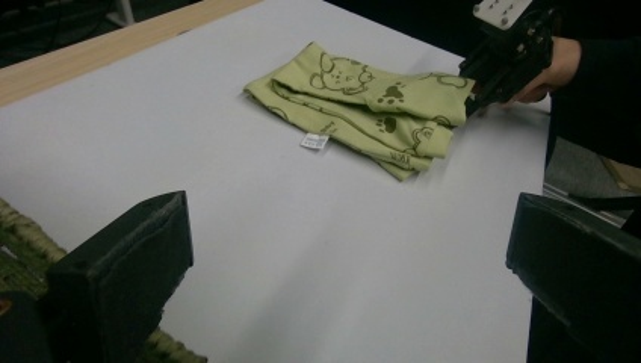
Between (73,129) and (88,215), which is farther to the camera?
(73,129)

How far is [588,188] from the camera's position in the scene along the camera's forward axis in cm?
139.5

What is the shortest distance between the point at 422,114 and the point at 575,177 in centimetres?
146.3

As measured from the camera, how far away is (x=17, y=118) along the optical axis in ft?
1.01

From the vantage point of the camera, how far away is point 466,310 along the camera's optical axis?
25.8cm

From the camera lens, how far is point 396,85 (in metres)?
0.39

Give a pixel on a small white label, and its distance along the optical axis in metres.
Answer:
[316, 139], 0.348 metres

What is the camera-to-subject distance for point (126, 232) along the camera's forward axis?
0.210ft

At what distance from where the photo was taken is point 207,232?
0.868ft

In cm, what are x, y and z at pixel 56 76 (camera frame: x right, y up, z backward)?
(-31.3, 12.5, -38.6)

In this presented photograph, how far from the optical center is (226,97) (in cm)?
38.0

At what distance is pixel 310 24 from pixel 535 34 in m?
0.33

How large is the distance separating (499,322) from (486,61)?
11.65 inches

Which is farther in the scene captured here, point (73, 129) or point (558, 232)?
point (73, 129)

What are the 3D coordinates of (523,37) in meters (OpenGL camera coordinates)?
(0.212, 0.151, -0.340)

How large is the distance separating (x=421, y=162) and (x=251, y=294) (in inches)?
8.06

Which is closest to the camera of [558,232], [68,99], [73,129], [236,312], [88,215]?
[558,232]

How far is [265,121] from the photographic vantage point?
36.4 cm
